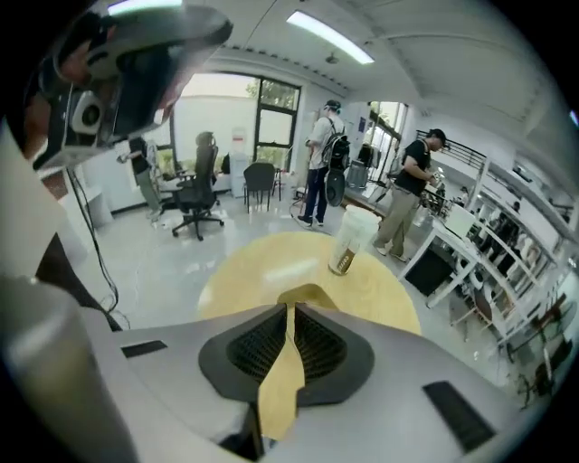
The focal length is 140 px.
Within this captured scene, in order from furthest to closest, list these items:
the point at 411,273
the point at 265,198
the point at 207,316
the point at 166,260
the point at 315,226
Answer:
the point at 265,198 → the point at 315,226 → the point at 411,273 → the point at 166,260 → the point at 207,316

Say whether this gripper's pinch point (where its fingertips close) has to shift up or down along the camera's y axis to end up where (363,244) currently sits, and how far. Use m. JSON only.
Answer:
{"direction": "up", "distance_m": 0.030}

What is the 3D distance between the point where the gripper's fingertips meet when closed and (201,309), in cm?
25.0

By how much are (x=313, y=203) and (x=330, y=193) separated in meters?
0.29

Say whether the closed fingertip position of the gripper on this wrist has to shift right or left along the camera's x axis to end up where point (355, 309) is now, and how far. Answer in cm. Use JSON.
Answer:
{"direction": "right", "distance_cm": 17.4}

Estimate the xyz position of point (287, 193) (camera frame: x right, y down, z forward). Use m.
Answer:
(-0.016, -0.919, 2.908)

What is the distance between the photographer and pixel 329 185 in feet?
5.27

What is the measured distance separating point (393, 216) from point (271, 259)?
1.72 m

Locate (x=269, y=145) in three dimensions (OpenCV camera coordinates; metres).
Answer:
(-0.429, -2.053, 2.769)

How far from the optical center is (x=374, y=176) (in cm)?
515.2

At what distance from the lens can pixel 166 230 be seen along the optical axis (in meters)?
1.48

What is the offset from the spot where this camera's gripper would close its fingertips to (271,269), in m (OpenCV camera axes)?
(-0.038, 0.042, 0.264)

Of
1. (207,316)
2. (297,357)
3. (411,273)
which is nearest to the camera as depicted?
(297,357)

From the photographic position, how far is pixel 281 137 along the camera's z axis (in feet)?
9.12

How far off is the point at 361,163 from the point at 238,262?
448.2cm

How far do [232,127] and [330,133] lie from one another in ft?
7.21

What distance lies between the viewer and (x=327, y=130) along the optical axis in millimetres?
1294

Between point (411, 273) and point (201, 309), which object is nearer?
point (201, 309)

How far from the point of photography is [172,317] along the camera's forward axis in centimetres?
71.9

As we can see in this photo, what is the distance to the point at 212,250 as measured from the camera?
133.6 cm

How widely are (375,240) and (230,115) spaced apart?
139.03 inches

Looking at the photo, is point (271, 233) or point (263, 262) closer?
point (263, 262)

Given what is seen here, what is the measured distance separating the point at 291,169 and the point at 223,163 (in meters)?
1.61

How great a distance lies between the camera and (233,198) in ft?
8.23

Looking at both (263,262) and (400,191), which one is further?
(400,191)

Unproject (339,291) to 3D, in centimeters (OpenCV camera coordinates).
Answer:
(13.6, 14.9, 33.2)

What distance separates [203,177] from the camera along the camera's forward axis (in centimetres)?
119.9
